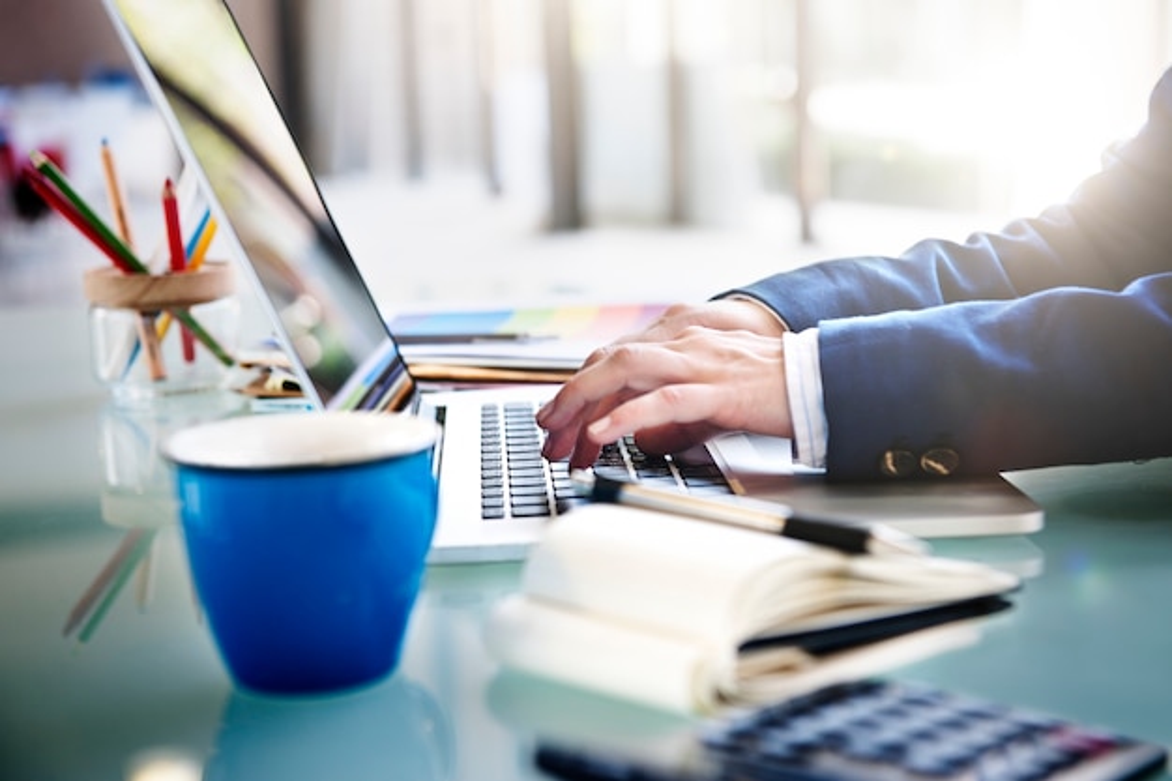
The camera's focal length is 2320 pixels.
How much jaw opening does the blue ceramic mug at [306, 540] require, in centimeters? 8.1 cm.
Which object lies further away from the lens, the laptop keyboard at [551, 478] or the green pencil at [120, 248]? The green pencil.
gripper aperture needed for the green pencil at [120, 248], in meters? 0.007 m.
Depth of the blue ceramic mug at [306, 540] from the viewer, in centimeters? 77.1 cm.
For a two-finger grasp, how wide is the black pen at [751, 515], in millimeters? 9 mm.
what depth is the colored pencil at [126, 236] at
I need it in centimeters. 142.6 cm.
